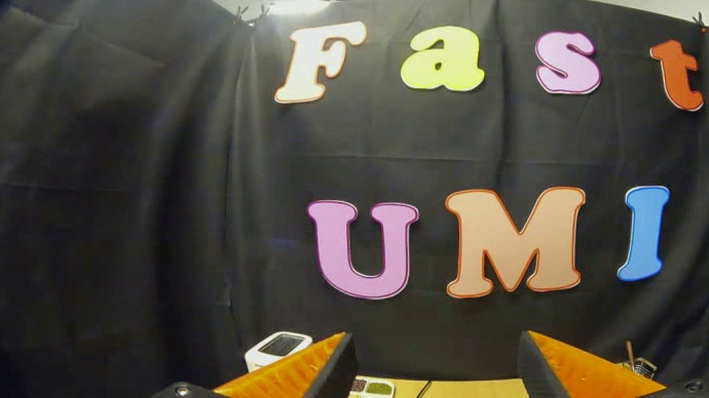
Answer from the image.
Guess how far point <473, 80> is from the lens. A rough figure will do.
723 mm.
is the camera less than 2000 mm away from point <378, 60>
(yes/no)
Yes.
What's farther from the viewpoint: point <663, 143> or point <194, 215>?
Point <194, 215>.
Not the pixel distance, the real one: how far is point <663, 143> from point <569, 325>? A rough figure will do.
609 mm.
